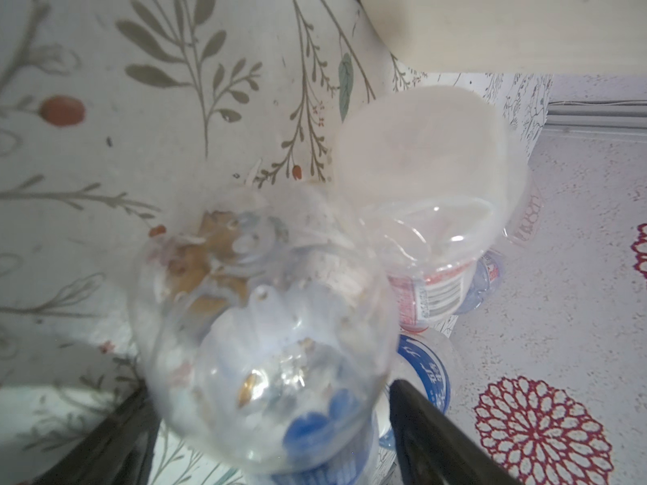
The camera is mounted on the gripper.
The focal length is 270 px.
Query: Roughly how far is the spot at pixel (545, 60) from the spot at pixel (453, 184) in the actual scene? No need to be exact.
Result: My estimate is 7 centimeters.
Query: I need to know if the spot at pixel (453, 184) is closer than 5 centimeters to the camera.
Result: nope
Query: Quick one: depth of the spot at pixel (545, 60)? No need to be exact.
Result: Estimated at 11 centimeters.
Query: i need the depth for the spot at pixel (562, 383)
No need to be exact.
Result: Roughly 54 centimeters.
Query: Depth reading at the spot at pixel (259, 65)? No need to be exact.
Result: The depth is 8 centimeters.
